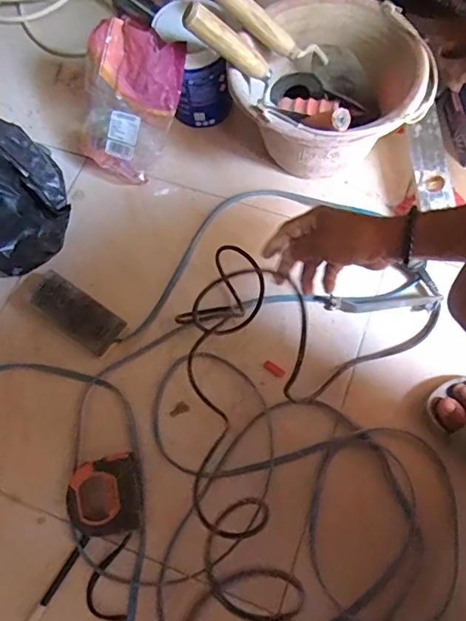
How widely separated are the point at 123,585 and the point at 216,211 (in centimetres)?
50.3

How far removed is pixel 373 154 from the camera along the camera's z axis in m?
0.730

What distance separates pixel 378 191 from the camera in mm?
731

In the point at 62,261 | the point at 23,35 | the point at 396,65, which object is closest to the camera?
the point at 396,65

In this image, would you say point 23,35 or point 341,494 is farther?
point 23,35

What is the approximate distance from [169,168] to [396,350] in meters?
0.427

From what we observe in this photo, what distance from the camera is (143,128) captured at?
73.1cm

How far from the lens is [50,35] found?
85.7 centimetres

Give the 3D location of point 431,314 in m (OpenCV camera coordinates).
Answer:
(0.265, 0.005, 0.655)

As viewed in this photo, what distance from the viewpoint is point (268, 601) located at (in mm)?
550

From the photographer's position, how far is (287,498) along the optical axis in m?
0.594

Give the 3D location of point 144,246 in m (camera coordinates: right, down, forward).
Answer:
(-0.129, -0.094, 0.719)

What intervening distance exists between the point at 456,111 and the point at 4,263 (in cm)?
67.4

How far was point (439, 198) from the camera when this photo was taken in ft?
2.202

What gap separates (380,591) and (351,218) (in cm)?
42.1

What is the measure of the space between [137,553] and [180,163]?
54.4 centimetres

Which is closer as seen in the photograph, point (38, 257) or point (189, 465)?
point (189, 465)

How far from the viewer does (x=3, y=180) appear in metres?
0.615

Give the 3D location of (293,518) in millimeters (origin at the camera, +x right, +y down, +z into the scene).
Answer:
(72, 249, 588)

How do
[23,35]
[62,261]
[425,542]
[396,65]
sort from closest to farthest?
[425,542], [396,65], [62,261], [23,35]

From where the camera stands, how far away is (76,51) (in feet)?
2.760

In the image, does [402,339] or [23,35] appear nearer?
[402,339]

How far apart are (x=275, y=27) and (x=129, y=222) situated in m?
0.329
